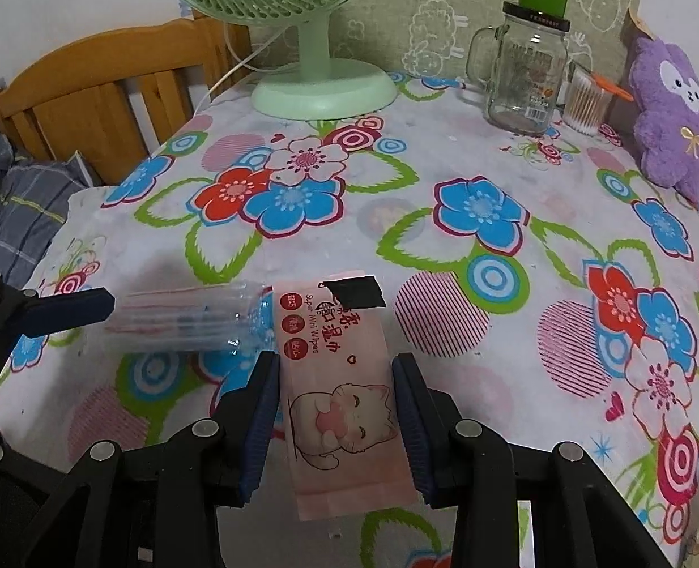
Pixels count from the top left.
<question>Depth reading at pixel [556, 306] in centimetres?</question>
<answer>19.0 centimetres</answer>
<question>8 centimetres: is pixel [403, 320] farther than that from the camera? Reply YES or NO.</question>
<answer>YES</answer>
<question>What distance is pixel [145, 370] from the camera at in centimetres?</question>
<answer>16.7 centimetres</answer>
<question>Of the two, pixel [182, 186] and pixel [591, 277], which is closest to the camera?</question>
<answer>pixel [591, 277]</answer>
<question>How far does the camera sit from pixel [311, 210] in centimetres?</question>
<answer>24.1 centimetres</answer>
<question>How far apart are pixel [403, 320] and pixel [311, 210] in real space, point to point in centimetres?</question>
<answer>10.5 centimetres</answer>
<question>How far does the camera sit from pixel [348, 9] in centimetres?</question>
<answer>36.9 centimetres</answer>
